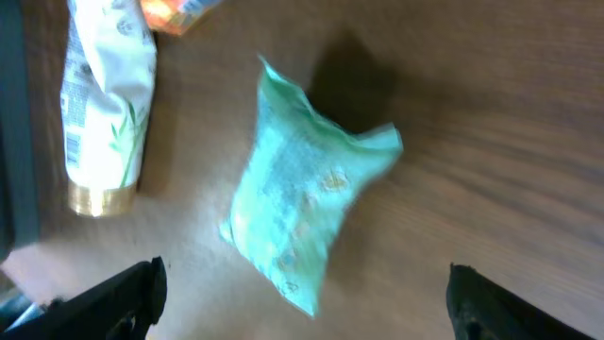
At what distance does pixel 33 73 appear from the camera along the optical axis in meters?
0.33

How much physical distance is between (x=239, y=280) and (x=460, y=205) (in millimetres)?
162

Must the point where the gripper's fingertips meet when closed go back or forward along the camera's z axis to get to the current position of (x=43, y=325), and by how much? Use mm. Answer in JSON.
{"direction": "back", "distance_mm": 36}

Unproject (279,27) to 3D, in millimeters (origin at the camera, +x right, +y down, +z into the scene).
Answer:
(-11, -81, 175)

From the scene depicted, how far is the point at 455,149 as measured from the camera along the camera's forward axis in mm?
141

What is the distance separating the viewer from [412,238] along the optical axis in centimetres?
15.8

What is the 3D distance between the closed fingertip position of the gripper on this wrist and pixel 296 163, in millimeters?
52

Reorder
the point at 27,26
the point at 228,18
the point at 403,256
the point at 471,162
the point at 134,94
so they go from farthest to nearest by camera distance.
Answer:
the point at 27,26, the point at 134,94, the point at 228,18, the point at 403,256, the point at 471,162

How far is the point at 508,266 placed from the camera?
0.454 feet

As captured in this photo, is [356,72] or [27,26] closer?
[356,72]

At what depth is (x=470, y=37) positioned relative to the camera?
5.13 inches

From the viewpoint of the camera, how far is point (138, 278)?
85 mm

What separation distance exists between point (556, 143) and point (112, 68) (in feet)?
0.82

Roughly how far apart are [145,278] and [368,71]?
13.1cm

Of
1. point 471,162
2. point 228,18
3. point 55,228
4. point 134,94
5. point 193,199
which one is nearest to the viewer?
point 471,162

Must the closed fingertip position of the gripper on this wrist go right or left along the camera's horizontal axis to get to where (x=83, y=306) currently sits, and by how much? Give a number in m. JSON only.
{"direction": "left", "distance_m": 0.046}

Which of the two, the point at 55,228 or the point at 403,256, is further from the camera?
the point at 55,228

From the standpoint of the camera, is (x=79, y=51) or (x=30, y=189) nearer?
(x=79, y=51)

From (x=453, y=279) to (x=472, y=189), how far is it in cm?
6.2

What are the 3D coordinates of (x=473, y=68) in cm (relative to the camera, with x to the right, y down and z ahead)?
(7.5, -4.3, 13.2)

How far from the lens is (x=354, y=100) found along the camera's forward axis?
0.526ft

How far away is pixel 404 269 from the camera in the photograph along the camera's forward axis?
0.16 meters

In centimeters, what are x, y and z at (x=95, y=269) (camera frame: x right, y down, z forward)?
(-23.2, 11.5, 34.6)

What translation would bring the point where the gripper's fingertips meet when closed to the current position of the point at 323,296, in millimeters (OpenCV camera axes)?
(15, 45, 98)

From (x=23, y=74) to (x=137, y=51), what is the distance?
239 millimetres

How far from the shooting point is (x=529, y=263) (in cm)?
13.4

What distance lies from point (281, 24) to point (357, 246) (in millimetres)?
134
